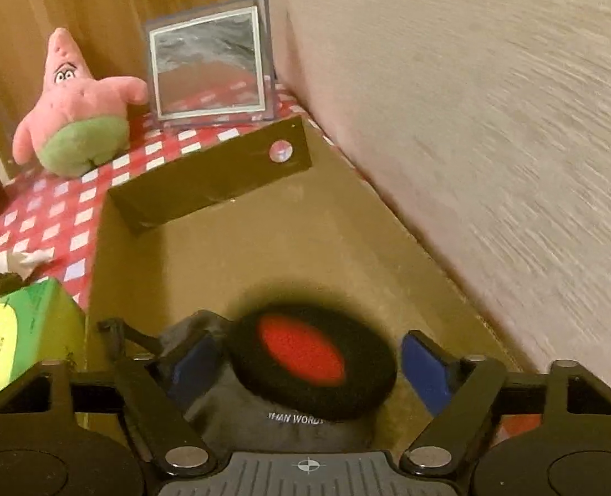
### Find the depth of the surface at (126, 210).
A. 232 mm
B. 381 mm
B

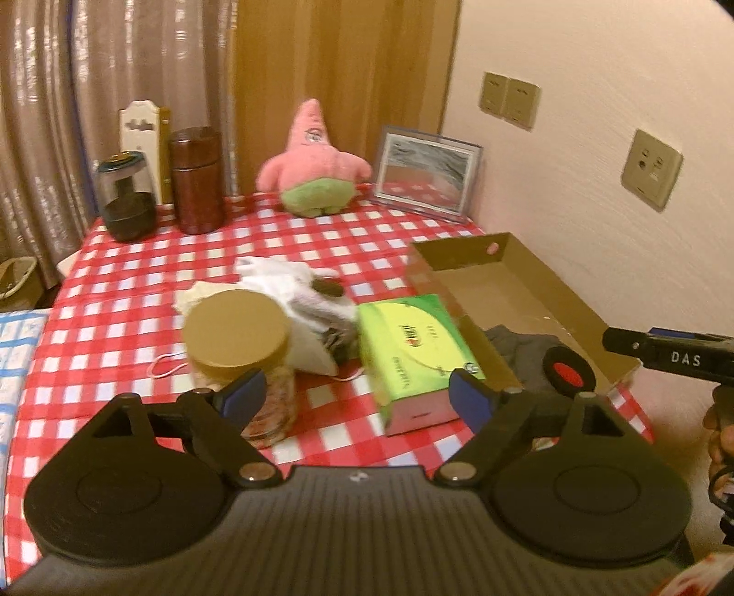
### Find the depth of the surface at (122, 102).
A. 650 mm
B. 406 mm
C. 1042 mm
C

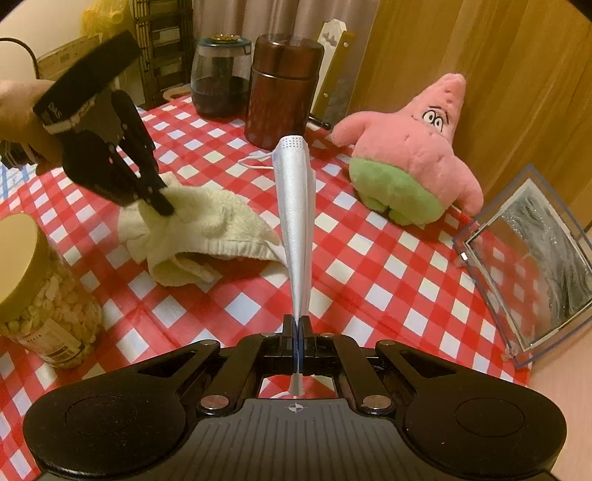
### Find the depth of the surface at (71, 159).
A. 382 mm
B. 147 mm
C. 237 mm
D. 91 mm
B

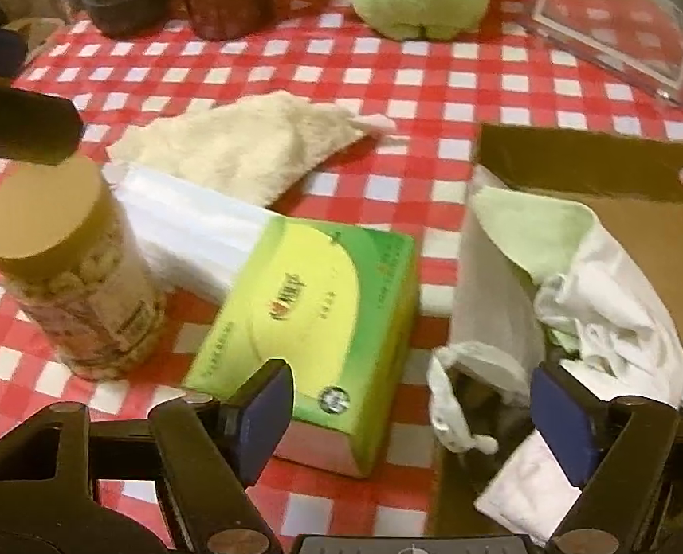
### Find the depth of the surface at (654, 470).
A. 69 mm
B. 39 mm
A

